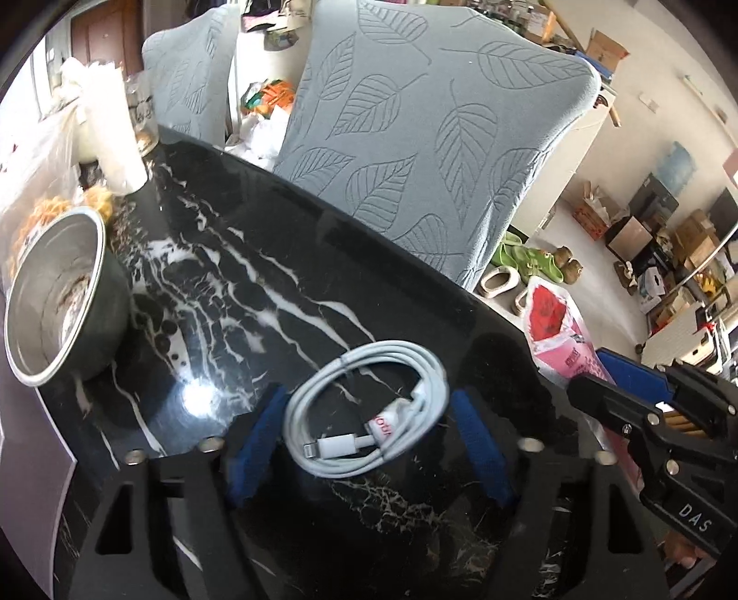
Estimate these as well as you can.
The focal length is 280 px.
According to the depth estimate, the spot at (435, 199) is 35.1 centimetres from the camera.
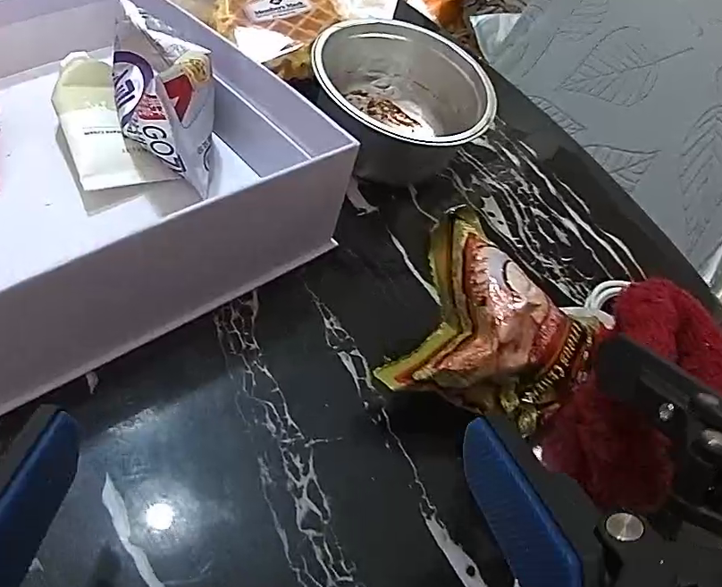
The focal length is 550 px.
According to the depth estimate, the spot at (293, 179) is 19.2 centimetres from the camera.
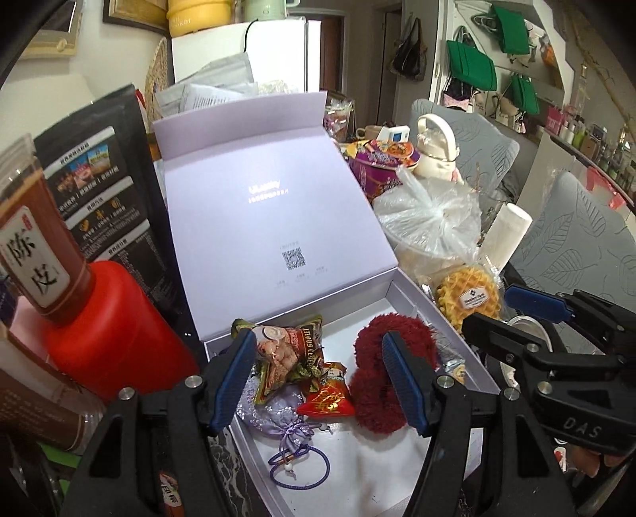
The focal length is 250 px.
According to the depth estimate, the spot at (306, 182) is 26.7 centimetres from the camera.
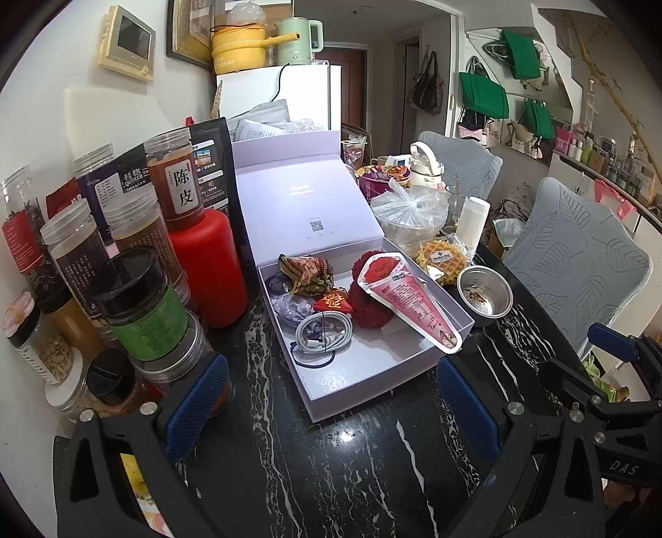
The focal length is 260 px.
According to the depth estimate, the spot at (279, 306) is 33.2 centimetres from the camera.
